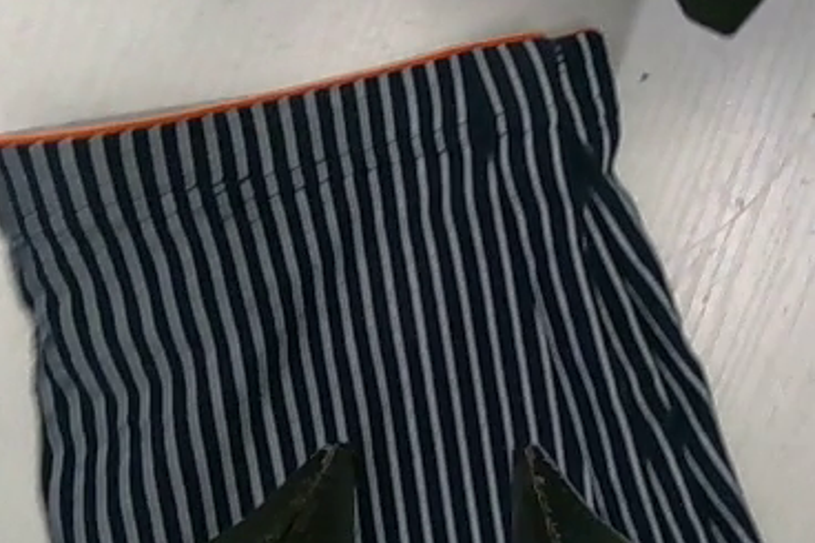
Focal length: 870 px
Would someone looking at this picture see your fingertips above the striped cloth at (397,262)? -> no
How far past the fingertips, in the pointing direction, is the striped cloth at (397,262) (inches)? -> 3.3
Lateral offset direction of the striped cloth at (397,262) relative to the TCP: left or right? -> left
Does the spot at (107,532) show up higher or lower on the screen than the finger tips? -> lower
